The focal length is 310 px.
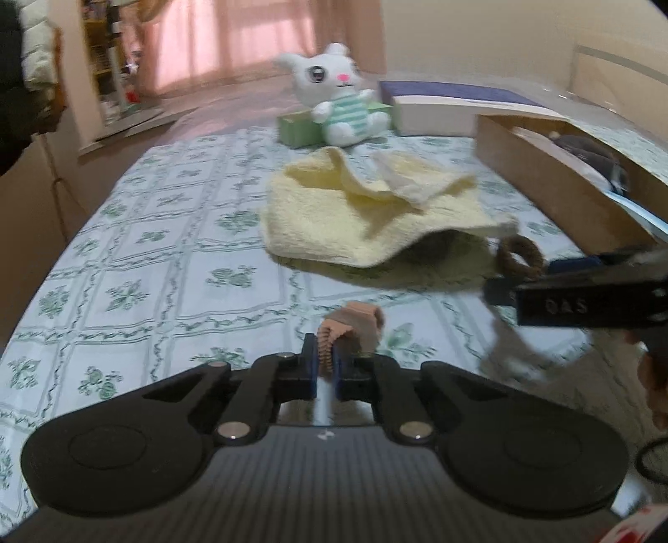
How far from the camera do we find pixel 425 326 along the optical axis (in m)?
0.187

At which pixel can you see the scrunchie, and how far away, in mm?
(519, 257), 215 mm

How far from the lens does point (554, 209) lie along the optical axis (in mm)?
260

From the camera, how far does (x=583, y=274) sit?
11.5 cm

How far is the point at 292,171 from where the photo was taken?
0.287 m

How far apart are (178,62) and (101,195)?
100.2 cm

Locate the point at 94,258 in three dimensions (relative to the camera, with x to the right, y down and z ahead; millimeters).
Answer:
(-250, -7, 269)

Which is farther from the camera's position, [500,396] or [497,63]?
[497,63]

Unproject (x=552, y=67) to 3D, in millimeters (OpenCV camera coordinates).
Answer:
(1261, -1099, 1107)

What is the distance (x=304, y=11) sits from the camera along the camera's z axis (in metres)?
1.437

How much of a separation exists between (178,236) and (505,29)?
1.676m

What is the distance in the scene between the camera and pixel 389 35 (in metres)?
1.024

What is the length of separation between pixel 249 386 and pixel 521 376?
0.157m

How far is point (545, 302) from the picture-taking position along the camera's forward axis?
0.402 ft

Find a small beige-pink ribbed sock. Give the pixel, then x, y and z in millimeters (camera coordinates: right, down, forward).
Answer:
(355, 324), at (15, 30, 158)

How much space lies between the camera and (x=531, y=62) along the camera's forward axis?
3.604 feet

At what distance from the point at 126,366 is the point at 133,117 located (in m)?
1.552

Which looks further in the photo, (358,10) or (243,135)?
(358,10)
